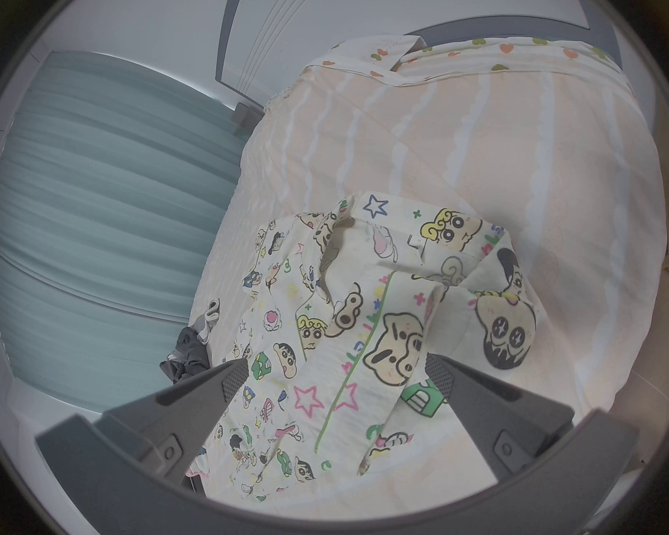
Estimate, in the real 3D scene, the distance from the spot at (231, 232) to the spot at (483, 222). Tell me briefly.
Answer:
836 millimeters
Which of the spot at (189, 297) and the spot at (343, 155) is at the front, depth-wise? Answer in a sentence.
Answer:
That would be the spot at (343, 155).
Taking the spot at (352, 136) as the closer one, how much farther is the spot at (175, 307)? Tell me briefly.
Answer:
Something like 1044 millimeters.
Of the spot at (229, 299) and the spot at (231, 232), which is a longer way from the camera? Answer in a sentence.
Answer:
The spot at (231, 232), it's more distant.
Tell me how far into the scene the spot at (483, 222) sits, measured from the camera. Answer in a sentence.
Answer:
The spot at (483, 222) sits about 117 millimeters away.
